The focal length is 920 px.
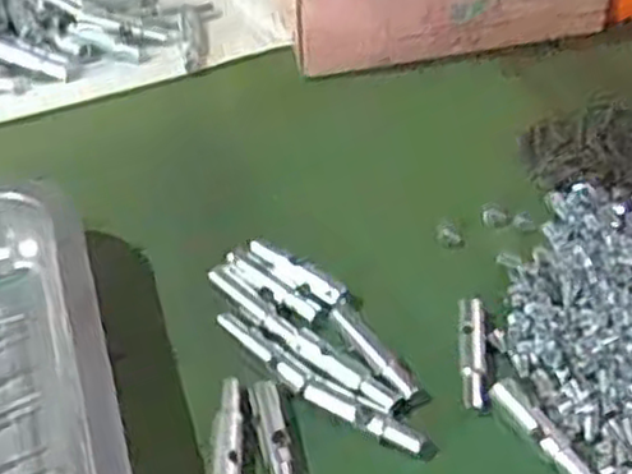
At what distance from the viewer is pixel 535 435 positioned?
14.16 inches

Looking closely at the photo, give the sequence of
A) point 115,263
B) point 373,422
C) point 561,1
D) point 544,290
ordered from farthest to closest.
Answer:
1. point 561,1
2. point 115,263
3. point 544,290
4. point 373,422

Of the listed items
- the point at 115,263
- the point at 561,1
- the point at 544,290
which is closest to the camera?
the point at 544,290

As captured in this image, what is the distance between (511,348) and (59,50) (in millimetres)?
303

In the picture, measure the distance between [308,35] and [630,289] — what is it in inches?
8.14

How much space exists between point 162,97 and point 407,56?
5.40 inches

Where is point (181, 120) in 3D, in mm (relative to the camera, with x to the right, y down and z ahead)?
(-74, -65, 511)

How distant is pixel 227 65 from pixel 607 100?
205 mm

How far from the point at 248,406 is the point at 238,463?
0.084 feet

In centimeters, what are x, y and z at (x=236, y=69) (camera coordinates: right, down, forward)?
(-4.4, -9.4, 51.4)

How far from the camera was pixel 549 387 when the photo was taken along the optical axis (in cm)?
37.5

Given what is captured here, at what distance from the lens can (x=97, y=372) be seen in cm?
34.7

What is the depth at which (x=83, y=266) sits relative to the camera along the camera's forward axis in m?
0.38

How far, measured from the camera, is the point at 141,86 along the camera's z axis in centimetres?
50.9

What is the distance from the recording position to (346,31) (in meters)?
0.48

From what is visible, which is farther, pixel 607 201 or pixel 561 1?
pixel 561 1

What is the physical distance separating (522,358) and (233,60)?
236 millimetres

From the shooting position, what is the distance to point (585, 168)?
0.45m

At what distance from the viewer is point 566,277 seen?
40.3cm

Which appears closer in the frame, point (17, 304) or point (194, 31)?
point (17, 304)

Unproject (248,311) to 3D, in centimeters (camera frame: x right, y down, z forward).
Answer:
(-2.9, 3.2, 40.0)

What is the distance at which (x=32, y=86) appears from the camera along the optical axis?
1.664 feet

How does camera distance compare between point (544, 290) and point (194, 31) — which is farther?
point (194, 31)
